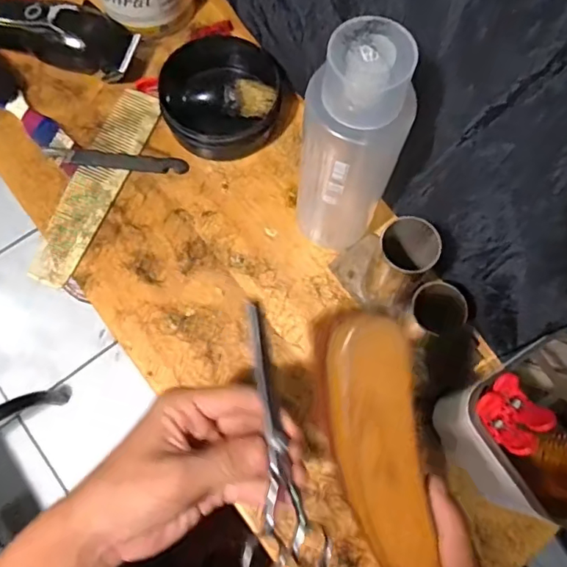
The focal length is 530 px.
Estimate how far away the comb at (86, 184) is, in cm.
44.9
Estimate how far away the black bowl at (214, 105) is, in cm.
46.0
